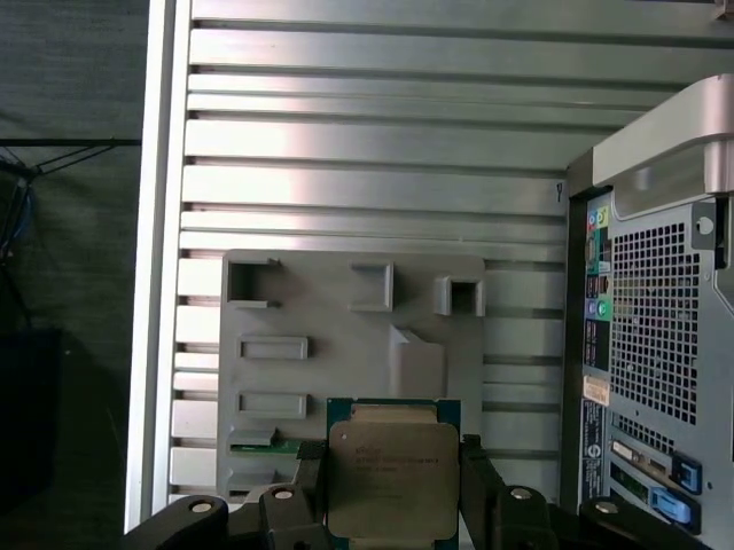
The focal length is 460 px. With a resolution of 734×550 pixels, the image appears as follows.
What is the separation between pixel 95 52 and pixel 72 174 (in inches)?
14.06

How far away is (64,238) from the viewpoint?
1.252 m

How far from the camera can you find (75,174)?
1.262m

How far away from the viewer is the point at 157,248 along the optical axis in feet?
1.279

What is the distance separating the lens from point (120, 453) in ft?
3.989

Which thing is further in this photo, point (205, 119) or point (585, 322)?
point (205, 119)

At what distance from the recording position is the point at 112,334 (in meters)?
1.235

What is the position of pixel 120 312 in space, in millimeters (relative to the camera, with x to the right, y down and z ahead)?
(-668, 89, 1240)

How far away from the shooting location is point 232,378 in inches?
14.78

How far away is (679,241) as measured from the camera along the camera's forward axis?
0.258 meters

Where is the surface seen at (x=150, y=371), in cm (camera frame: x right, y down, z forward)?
(-18.2, 7.8, 38.5)

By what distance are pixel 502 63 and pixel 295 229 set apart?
0.229 meters

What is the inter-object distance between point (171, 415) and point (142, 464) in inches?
1.87

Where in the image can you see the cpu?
(392,464)

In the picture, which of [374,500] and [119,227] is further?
[119,227]

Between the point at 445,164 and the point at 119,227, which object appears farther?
the point at 119,227

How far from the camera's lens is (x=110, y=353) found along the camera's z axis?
48.48 inches

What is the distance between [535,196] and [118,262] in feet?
3.913
